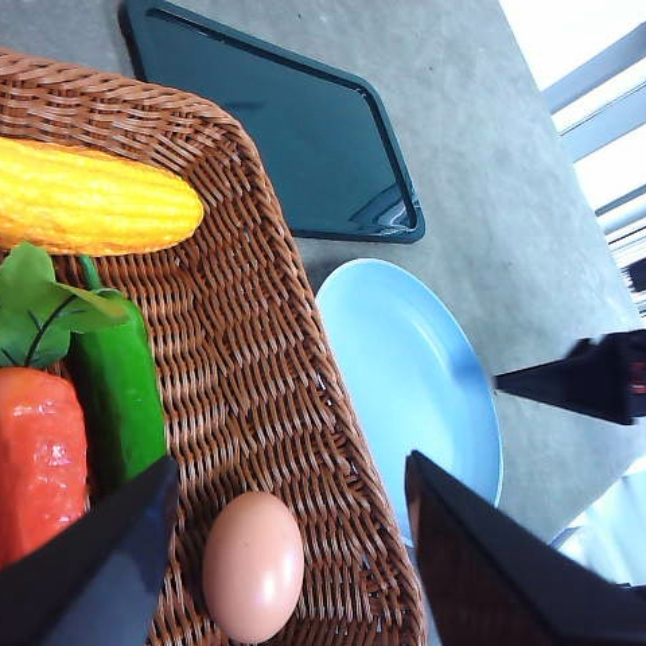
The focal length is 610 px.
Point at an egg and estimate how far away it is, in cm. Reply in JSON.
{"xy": [253, 548], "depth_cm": 25.7}
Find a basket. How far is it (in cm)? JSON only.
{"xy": [260, 417], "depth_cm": 31.6}
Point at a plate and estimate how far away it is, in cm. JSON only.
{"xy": [419, 386], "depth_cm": 47.0}
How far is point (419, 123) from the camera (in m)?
0.652
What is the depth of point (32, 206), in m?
0.237
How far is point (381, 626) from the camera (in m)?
0.288
